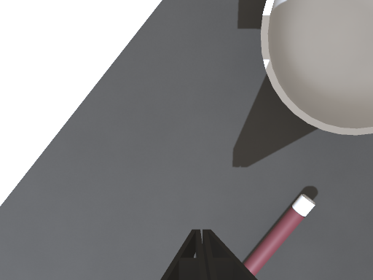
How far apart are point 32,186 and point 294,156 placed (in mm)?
143

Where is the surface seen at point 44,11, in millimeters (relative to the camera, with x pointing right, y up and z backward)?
(-69, 63, -140)

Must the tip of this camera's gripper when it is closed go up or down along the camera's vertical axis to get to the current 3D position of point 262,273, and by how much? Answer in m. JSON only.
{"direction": "down", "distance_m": 0.037}

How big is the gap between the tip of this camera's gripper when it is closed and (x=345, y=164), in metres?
0.092

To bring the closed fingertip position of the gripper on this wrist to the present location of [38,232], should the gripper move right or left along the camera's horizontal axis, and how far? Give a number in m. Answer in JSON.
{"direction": "left", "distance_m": 0.089}

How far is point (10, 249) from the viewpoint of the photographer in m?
0.164

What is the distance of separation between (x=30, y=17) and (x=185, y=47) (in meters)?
0.077

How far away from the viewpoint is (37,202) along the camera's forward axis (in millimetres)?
158

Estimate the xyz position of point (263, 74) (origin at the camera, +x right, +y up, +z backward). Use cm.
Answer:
(3.9, 3.3, -14.5)

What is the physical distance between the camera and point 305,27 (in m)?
0.137

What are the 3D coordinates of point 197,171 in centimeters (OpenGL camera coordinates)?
(0.6, -1.7, -15.5)

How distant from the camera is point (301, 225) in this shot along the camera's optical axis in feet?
0.532

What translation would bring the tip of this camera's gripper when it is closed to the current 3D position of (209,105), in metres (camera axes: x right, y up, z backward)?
(0.006, 0.059, -0.028)

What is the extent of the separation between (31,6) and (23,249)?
0.131 m

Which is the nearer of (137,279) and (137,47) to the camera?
(137,47)

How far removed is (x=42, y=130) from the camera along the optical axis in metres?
0.152

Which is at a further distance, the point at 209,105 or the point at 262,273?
the point at 262,273

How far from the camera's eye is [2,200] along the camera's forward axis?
0.160 metres

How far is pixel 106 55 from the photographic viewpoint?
145 millimetres

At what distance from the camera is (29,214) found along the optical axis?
0.523 ft

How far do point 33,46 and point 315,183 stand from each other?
0.535ft

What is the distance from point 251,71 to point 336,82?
4.2cm

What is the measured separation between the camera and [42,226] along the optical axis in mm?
161

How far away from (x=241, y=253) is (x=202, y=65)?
0.353ft

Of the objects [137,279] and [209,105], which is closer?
[209,105]
